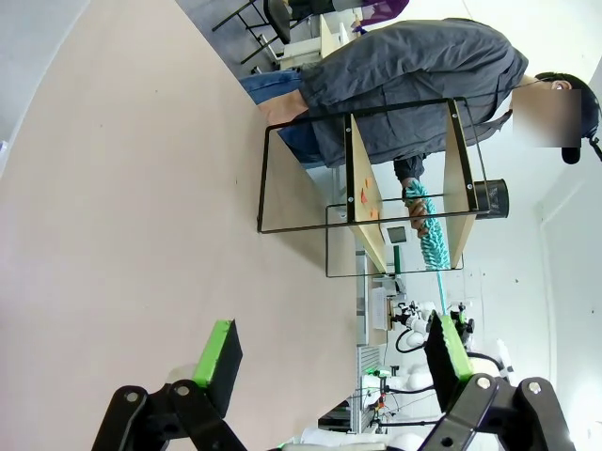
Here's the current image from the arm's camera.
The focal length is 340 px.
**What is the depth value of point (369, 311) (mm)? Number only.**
2072

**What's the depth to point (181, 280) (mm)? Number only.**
361

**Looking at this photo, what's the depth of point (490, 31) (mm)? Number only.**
575

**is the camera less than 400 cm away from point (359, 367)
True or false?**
True.

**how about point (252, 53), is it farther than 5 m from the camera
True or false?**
False.

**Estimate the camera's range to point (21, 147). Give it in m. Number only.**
0.185

